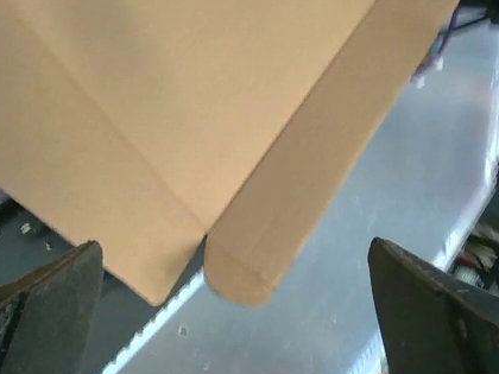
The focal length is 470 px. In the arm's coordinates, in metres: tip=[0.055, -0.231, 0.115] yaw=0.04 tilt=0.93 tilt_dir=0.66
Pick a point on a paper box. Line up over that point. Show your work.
Paper box: at (174, 58)
Where the gripper would land: (84, 179)
Gap right in the image: about 0.070 m
Gap up in the image: about 0.044 m
Image right, in the arm's axes = (cos(yaw), sin(yaw)) = (cos(0.04), sin(0.04)) = (0.999, 0.040)
Image up, in the arm's axes = (-sin(yaw), cos(yaw)) = (-0.040, 0.999)
Move = gap right * image right + gap up * image up = 0.070 * (0.999, 0.040) + 0.044 * (-0.040, 0.999) = (0.068, 0.047) m
New position = tip + move = (0.055, -0.231) + (0.068, 0.047) = (0.123, -0.184) m
Length of the move = sqrt(0.068^2 + 0.047^2) = 0.083 m
Lined up to begin with (within 0.02 m)? 0.083 >= 0.02, so no
